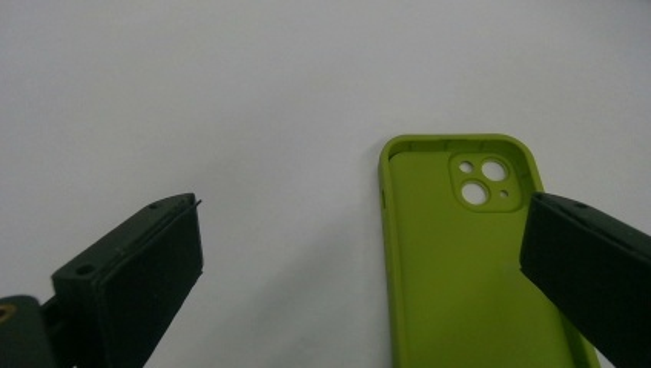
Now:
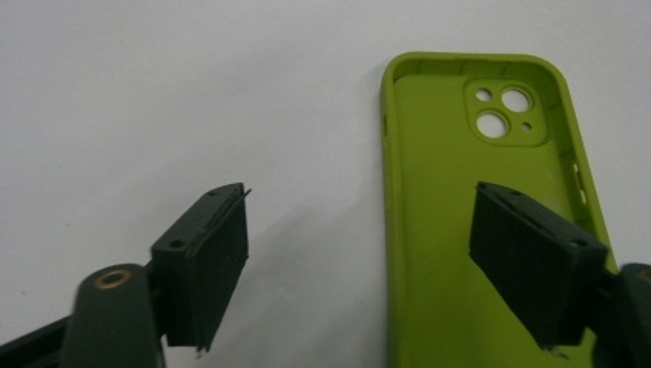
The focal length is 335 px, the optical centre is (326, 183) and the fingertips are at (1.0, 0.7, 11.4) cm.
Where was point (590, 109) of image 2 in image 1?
[557, 176]
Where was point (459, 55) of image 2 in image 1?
[444, 137]
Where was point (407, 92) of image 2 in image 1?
[401, 167]
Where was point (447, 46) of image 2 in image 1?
[433, 126]
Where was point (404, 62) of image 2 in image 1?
[398, 143]
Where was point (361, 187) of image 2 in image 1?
[365, 253]
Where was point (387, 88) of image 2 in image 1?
[384, 165]
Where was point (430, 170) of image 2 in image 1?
[424, 236]
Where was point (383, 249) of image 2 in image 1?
[385, 307]
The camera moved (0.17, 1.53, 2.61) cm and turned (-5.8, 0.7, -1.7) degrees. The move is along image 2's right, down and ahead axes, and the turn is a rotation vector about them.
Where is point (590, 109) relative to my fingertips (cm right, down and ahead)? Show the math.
Match in image 1: (557, 176)
Lens distortion: small
With the camera's turn undone = (557, 176) rotated by (5.8, -0.7, 1.7) degrees = (553, 149)
Disparity in y = 149 - 109 = 40 px
Pixels from centre = 149 - 183 = -34 px
Depth = (focal length * move down - pixels from centre * move ahead) / disparity = (335 * 1.53 - (-34) * 2.61) / 40 = (512.55 - (-88.74)) / 40 = 601.29 / 40 = 15.0 cm
Right of the camera ≈ 12.0 cm
Down from the camera ≈ -3.4 cm
Offset = (right, down, depth) - fingertips = (12.0, -3.4, 15.0) - (1.0, 0.7, 11.4) = (11.0, -4.1, 3.6) cm
Between the fingers? no
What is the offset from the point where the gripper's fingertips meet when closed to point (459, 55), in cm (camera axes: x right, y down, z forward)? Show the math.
Match in image 1: (444, 137)
Lens distortion: small
With the camera's turn undone = (444, 137) rotated by (5.8, -0.7, 1.7) degrees = (443, 106)
Disparity in y = 106 - 55 = 51 px
Pixels from centre = 106 - 183 = -77 px
Depth = (focal length * move down - pixels from centre * move ahead) / disparity = (335 * 1.53 - (-77) * 2.61) / 51 = (512.55 - (-200.97)) / 51 = 713.52 / 51 = 14.0 cm
Right of the camera = (x - centre x) * depth / focal length = (459 - 326) * 14.0 / 335 = 5.6 cm
Down from the camera = (y - centre y) * depth / focal length = (55 - 183) * 14.0 / 335 = -5.3 cm
Offset = (right, down, depth) - fingertips = (5.6, -5.3, 14.0) - (1.0, 0.7, 11.4) = (4.6, -6.0, 2.6) cm
Between the fingers? no
